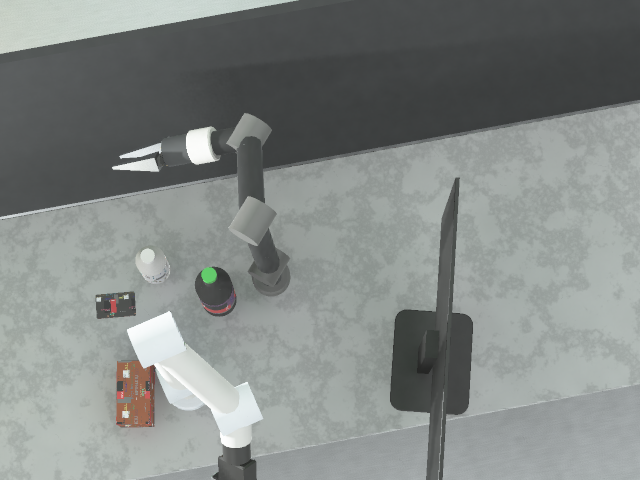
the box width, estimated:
0.3ft
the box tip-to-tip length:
0.4ft
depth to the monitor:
9.9ft
